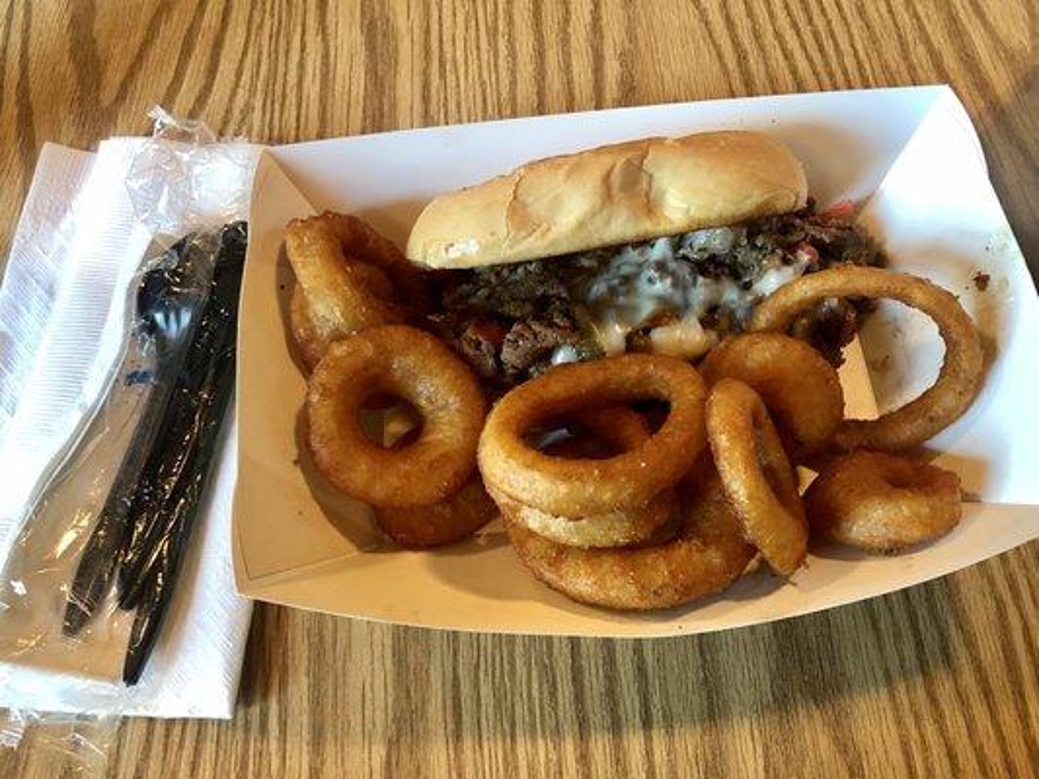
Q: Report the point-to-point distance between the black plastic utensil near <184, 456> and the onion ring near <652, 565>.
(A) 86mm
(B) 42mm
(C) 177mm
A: (C)
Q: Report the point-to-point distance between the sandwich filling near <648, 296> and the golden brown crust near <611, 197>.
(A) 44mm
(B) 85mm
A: (A)
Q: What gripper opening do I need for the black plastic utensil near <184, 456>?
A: 22mm
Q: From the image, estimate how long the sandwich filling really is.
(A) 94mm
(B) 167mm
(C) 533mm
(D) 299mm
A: (B)
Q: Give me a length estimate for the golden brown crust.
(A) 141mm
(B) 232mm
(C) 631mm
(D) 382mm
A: (A)
